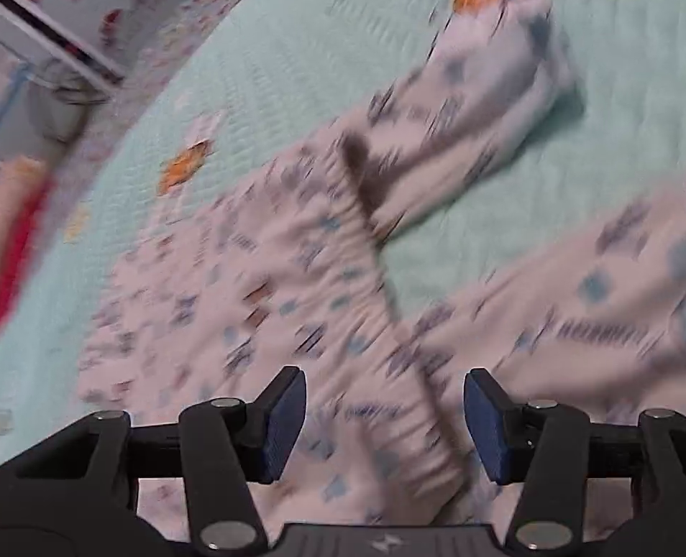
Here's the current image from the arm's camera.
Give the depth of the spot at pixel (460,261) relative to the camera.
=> Approx. 21.4 cm.
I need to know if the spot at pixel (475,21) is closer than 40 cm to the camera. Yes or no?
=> Yes.
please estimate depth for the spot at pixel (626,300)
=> Approx. 14.7 cm.
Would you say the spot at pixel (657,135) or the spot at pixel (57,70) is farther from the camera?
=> The spot at pixel (57,70).
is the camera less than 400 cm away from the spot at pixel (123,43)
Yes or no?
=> Yes.
